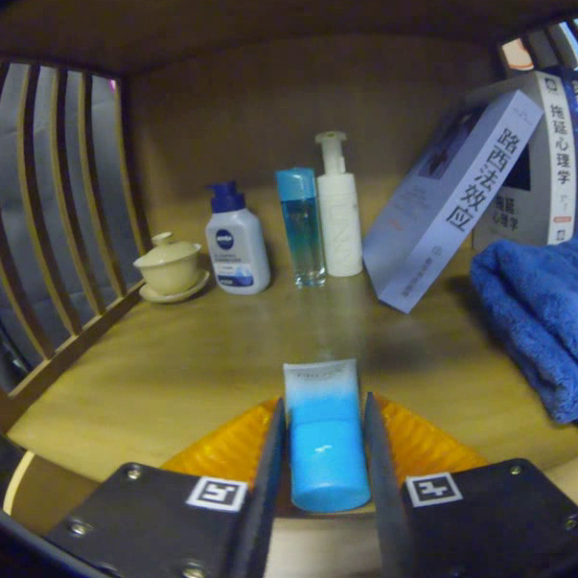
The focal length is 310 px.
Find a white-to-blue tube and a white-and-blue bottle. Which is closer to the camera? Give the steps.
White-to-blue tube: at (330, 478), depth ≈ 9.2 cm
White-and-blue bottle: at (231, 232), depth ≈ 29.7 cm
Depths: 9.2 < 29.7
Closer to the camera: white-to-blue tube
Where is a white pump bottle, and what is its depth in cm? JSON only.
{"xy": [338, 191], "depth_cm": 29.8}
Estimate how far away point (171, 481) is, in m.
0.06
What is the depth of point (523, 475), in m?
0.06
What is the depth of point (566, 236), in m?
0.21
